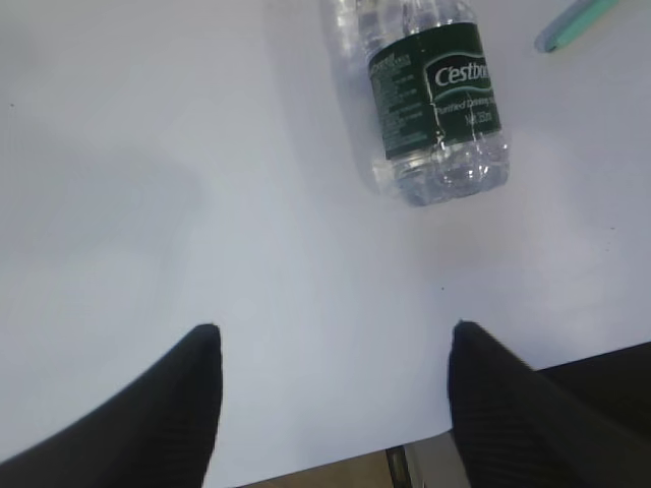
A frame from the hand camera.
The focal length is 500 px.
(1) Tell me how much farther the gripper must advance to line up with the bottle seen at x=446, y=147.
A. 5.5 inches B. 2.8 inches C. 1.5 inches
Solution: A
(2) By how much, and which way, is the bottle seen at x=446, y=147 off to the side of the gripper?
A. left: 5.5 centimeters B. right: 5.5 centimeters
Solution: B
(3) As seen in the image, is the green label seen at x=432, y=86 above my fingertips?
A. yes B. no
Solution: A
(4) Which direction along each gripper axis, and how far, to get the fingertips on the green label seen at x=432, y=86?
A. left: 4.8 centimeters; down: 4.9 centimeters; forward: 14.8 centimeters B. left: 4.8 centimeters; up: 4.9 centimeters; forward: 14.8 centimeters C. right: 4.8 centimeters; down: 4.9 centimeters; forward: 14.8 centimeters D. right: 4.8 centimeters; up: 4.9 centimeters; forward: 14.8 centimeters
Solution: D
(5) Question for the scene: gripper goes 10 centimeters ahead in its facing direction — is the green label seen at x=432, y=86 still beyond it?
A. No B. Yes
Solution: B
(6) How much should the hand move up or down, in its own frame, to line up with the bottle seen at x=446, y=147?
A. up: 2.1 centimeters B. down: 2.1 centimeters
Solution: A
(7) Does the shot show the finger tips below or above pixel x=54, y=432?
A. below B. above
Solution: B
